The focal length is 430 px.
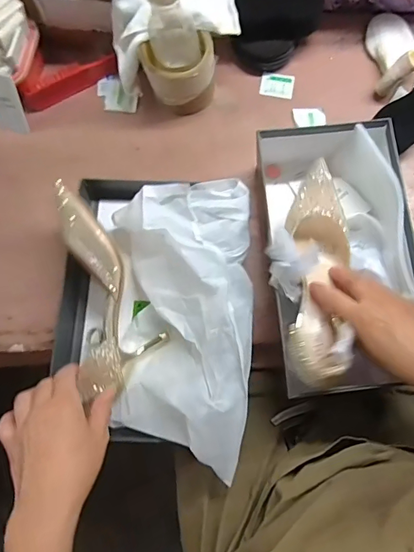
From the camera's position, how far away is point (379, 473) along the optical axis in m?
0.383

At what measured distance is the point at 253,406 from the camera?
519 mm

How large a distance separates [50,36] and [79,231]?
314 mm

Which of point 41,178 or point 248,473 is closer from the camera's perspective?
point 248,473

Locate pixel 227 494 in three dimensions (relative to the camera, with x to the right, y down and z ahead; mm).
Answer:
(25, 234, 473)

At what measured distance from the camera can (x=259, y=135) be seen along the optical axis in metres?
0.490

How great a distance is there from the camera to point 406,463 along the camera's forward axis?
39.5 cm

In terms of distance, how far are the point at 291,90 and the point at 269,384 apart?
39.6cm

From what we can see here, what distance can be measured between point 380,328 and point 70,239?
332 mm

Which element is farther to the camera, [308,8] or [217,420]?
[308,8]

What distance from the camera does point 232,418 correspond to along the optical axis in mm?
435

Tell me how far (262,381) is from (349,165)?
0.968ft

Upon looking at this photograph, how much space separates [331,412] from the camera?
0.510 m

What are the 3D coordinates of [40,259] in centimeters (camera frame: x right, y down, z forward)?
(-20.8, -2.2, 58.3)

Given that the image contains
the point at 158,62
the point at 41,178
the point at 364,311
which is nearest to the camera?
the point at 364,311

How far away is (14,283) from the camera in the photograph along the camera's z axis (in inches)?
22.79

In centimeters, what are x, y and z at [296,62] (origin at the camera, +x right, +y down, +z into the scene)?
(12.7, -30.1, 58.3)

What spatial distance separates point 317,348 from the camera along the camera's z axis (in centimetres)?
42.6

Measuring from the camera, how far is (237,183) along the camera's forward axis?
0.487 meters

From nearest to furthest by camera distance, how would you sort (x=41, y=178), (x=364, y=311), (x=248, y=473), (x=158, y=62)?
(x=364, y=311), (x=248, y=473), (x=158, y=62), (x=41, y=178)

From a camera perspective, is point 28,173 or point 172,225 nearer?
point 172,225

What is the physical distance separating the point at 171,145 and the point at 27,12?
0.234 metres

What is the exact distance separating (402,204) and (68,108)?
0.456 m
